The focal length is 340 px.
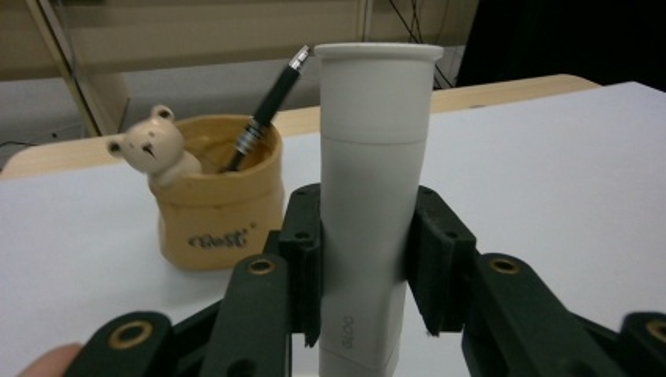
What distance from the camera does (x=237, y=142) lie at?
0.207 m

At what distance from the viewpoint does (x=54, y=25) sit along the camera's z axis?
1177 millimetres

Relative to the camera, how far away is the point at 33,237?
9.21 inches

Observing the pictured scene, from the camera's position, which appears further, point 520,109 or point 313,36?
point 313,36

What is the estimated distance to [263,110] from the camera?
8.08 inches

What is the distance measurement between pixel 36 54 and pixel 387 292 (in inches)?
65.03

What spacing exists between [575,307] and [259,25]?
1481mm

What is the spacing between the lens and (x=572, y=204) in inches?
11.20

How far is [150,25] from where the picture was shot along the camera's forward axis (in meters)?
1.281

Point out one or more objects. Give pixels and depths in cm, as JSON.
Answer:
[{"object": "black pen", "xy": [263, 110], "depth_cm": 20.5}, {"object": "marker", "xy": [369, 181], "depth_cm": 7.6}, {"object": "cup", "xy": [215, 204], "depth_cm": 18.0}]

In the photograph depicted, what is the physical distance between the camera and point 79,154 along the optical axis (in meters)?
0.354

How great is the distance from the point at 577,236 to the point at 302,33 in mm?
1447

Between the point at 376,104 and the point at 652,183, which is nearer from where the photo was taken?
the point at 376,104

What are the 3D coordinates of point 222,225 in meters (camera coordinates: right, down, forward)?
(-0.061, 0.021, 0.189)

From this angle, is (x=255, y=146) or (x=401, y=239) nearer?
(x=401, y=239)

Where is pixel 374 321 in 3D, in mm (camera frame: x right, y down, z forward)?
(11, 34, 87)

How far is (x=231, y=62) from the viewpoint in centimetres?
146.8

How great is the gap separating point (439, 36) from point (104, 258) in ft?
5.824
